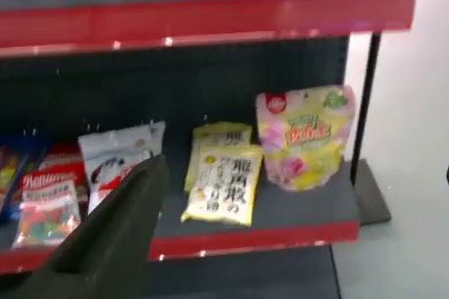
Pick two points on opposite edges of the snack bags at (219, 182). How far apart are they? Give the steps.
Real size ≈ 11.7 cm
Edges: (197, 179), (255, 189)
Apparent size = √((255 − 197)² + (189 − 179)²) = 59 px
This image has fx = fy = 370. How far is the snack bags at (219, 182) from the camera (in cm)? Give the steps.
Distance = focal length × real size / apparent size = 370 × 11.7 / 59 = 73.4 cm
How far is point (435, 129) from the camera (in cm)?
158.6
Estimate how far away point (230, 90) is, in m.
0.794
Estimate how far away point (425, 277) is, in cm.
116.4
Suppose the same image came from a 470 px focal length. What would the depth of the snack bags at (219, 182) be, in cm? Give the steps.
Distance = focal length × real size / apparent size = 470 × 11.7 / 59 = 93.2 cm
